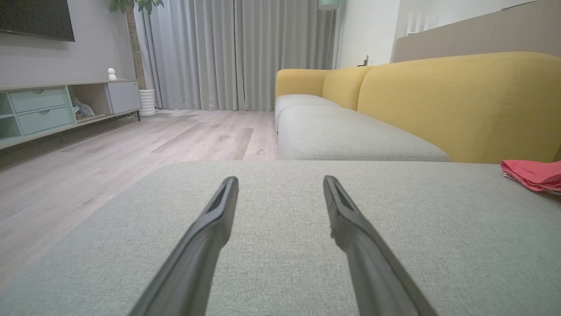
### Measure how far pixel (x=127, y=246) and pixel (x=139, y=210) are from each other. I need it in centimetres.
7.9

### Measure how far pixel (x=292, y=210) and the low cabinet at (x=44, y=110) are from each other. I need it in centimetres.
214.5

### Measure how far pixel (x=382, y=90) and pixel (x=150, y=221) are from each other. I need it in centimetres.
138.2

### Measure how far pixel (x=435, y=78) and pixel (x=154, y=159) are from each other. I need it in centimetres.
167.6

### Is the low cabinet at (x=44, y=110) nearer to the camera than pixel (x=139, y=210), or the other way round?
pixel (x=139, y=210)

